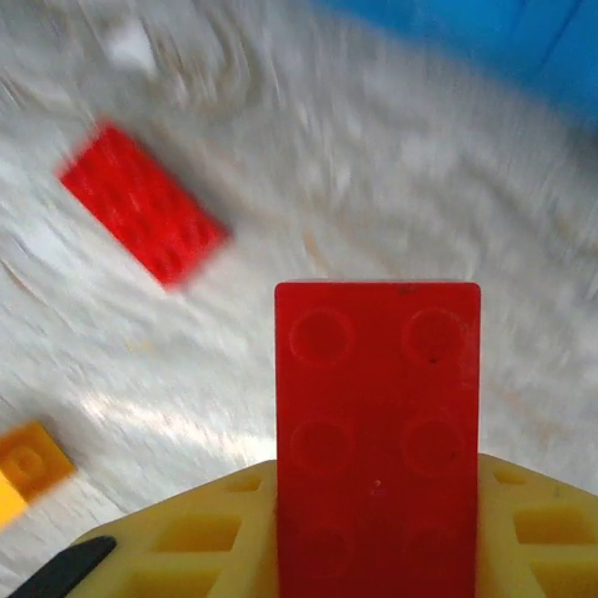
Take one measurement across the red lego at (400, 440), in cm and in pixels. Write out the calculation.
Real size ≈ 3.1 cm
Opposite edges: (278, 440), (476, 440)
Size in pixels = 476 - 278 = 198 px
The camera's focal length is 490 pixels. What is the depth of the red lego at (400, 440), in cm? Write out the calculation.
Depth = focal length × real size / size in pixels = 490 × 3.1 / 198 = 7.7 cm
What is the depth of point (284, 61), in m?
0.202
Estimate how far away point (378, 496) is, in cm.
7.6
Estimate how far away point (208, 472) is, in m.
0.217
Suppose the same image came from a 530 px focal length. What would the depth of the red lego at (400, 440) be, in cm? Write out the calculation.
Depth = focal length × real size / size in pixels = 530 × 3.1 / 198 = 8.3 cm
